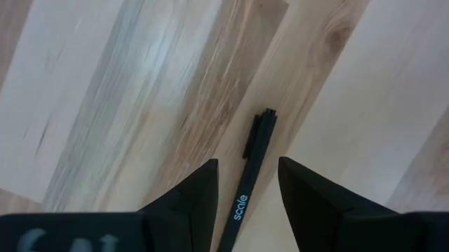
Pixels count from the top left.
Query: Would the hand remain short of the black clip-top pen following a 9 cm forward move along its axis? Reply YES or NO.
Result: NO
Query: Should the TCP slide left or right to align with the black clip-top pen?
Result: right
